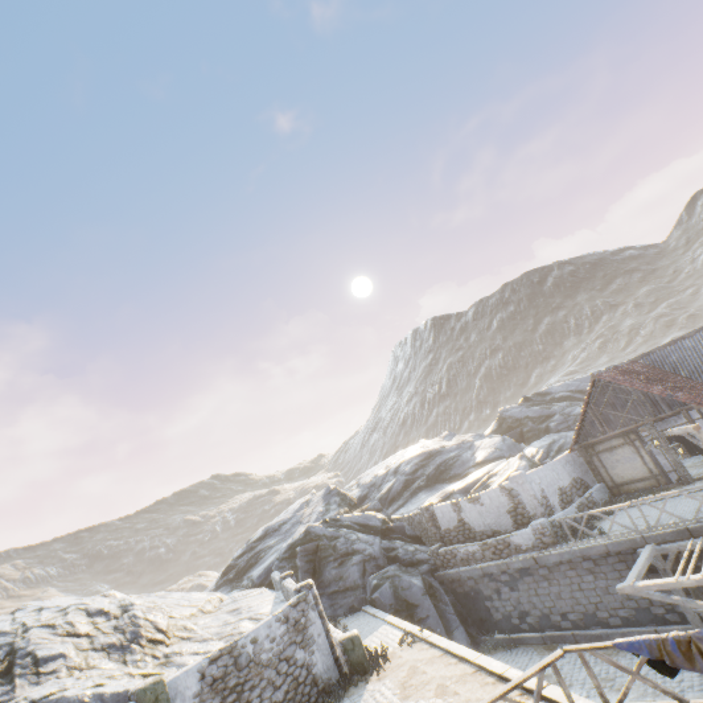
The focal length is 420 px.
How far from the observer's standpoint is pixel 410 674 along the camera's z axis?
42.7 ft

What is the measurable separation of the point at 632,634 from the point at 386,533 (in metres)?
12.5

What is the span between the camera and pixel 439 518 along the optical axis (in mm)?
24062

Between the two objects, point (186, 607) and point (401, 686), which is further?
point (186, 607)

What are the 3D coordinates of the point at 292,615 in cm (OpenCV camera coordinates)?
(-200, 873, 1405)

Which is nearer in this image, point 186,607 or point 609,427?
point 609,427

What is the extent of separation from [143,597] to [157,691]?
1871 cm

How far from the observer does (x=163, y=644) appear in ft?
55.7

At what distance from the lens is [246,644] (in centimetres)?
1249

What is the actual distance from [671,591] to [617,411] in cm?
864

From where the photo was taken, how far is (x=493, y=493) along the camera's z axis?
2170 centimetres

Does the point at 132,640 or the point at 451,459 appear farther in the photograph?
the point at 451,459

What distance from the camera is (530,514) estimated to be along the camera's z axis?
805 inches

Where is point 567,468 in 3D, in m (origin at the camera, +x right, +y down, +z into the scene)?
(11.06, 6.06, 22.67)

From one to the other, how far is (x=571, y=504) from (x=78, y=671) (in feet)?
71.5

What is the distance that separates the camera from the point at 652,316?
82.5 metres

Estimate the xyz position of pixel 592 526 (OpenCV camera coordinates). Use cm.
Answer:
(1047, 769, 1933)

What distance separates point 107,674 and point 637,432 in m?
23.9

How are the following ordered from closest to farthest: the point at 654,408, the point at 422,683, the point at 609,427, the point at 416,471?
the point at 422,683 < the point at 654,408 < the point at 609,427 < the point at 416,471

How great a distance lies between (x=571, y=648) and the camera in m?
8.51

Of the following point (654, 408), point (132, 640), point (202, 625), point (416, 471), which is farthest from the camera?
point (416, 471)

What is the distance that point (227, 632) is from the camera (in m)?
17.8

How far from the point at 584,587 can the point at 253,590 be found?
691 inches
